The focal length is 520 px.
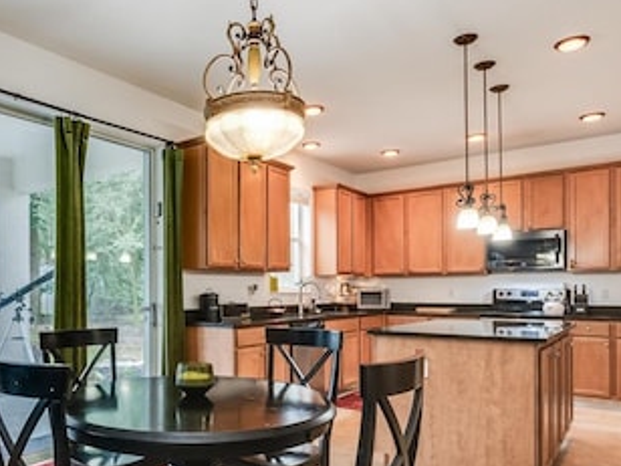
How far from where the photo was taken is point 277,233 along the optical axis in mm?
5338

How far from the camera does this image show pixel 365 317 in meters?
6.45

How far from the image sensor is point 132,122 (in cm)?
412

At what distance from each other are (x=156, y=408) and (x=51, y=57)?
2.83 m

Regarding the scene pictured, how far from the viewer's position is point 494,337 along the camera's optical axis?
3.30 m

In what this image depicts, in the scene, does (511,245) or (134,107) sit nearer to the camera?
(134,107)

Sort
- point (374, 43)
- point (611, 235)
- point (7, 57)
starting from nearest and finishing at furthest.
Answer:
point (7, 57) → point (374, 43) → point (611, 235)

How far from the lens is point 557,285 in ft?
21.4

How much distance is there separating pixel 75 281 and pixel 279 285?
116 inches

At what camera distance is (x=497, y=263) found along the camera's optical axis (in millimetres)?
6626

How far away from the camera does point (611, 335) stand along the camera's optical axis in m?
5.69

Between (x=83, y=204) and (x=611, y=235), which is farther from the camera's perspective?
(x=611, y=235)

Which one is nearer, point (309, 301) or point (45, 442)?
point (45, 442)

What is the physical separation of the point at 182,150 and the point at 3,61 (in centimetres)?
165

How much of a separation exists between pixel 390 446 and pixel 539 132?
389 cm

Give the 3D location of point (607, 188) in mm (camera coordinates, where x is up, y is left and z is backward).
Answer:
(394, -2907, -6142)

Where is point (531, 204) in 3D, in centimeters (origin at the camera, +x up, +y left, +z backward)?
(26, -234, -650)

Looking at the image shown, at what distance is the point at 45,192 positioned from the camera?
3402mm

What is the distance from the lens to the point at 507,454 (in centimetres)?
318

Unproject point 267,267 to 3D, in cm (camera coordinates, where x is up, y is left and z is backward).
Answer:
(-35, 47, -519)

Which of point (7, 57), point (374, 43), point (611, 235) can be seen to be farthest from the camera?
point (611, 235)

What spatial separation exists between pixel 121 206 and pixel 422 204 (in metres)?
4.16

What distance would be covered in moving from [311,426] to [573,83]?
4.08 m
